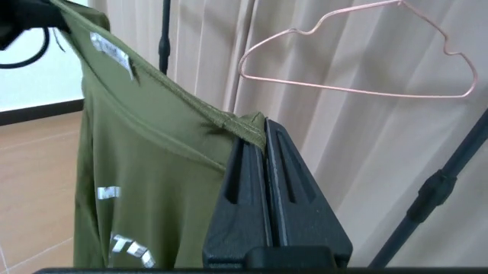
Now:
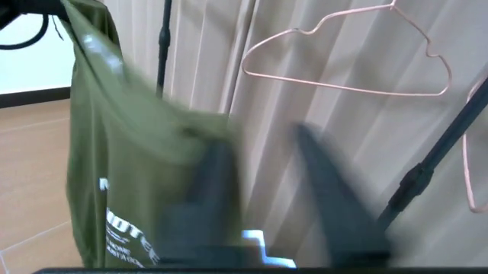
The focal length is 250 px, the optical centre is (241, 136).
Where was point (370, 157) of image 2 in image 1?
[383, 163]
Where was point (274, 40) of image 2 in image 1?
[273, 42]
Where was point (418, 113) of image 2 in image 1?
[433, 113]
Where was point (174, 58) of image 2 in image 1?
[175, 67]
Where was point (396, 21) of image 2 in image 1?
[403, 16]
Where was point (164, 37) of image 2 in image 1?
[164, 47]
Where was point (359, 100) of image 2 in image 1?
[368, 101]
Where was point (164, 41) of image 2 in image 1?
[164, 51]
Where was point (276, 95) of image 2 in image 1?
[279, 100]
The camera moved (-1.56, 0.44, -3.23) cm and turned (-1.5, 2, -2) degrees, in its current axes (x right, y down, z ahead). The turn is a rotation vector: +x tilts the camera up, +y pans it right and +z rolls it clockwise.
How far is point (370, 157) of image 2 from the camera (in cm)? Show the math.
Match in image 1: (383, 163)
Lens distortion: small
Corrected for the turn = (383, 163) rotated by (1.5, -2, 2) degrees = (370, 161)
Shift in y = 161 - 157 = 4 px, too small to triangulate
Depth by eye ≈ 69.9 cm
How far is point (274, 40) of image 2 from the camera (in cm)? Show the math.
Match in image 1: (273, 42)
Lens distortion: small
Corrected for the turn = (273, 42) rotated by (1.5, -2, 2) degrees = (268, 36)
Shift in x = 268 - 274 = -6 px, too small to triangulate
Depth by eye ≈ 76.9 cm
